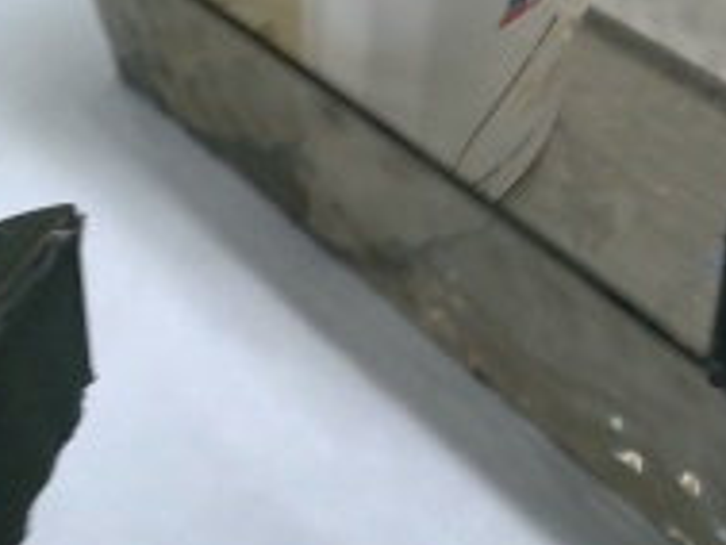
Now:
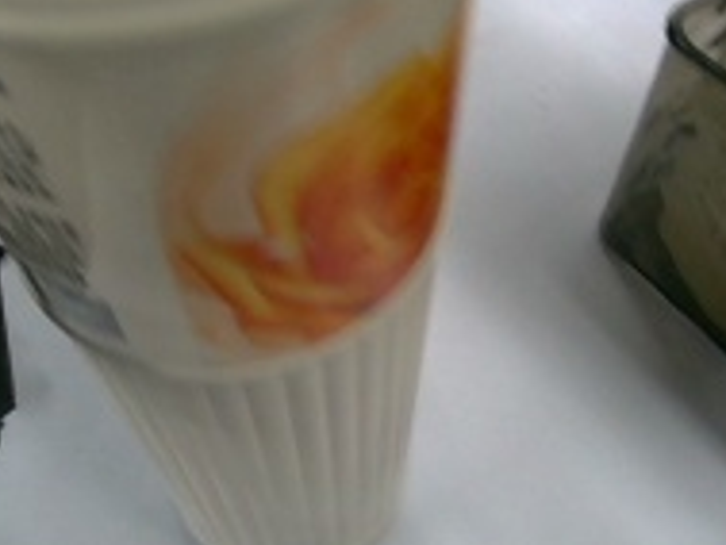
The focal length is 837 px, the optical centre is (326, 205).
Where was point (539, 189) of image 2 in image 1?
[81, 48]
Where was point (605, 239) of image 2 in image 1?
[123, 77]
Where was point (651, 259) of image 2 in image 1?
[141, 80]
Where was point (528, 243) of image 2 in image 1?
[64, 86]
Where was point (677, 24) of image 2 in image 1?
out of view
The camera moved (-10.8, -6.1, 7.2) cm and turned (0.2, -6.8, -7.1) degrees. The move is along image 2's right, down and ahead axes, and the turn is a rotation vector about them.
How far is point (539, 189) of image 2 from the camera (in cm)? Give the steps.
Match in image 1: (81, 48)
Lens distortion: small
Corrected for the turn = (81, 48) rotated by (-0.2, 6.8, 7.1) degrees = (206, 33)
Disparity in x = 206 - 539 = -333 px
Pixels from centre = 206 - 326 = -120 px
Depth = (focal length * move right - pixels from centre * move ahead) / disparity = (837 * (-10.8) - (-120) * 7.2) / (-333) = (-9039.6 - (-864)) / (-333) = -8175.6 / (-333) = 24.6 cm
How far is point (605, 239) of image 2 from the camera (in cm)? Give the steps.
Match in image 1: (123, 77)
Lens distortion: small
Corrected for the turn = (123, 77) rotated by (-0.2, 6.8, 7.1) degrees = (242, 65)
Disparity in x = 242 - 605 = -363 px
Pixels from centre = 242 - 326 = -84 px
Depth = (focal length * move right - pixels from centre * move ahead) / disparity = (837 * (-10.8) - (-84) * 7.2) / (-363) = (-9039.6 - (-604.8)) / (-363) = -8434.8 / (-363) = 23.2 cm
